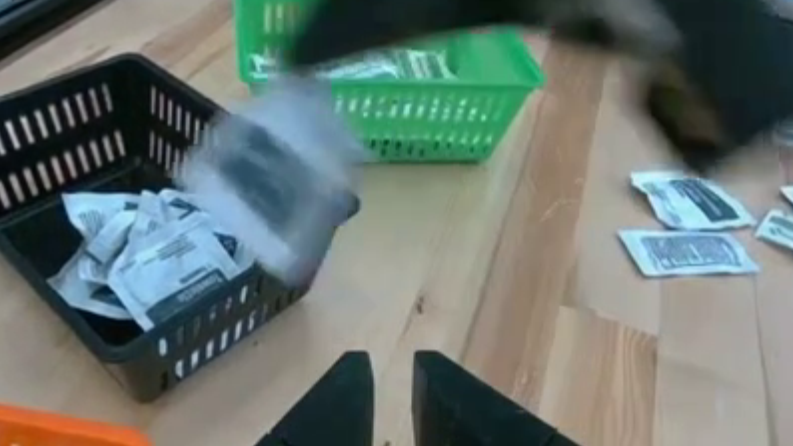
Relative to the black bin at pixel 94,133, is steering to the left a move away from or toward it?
toward
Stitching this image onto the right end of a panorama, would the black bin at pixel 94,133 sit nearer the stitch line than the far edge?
yes
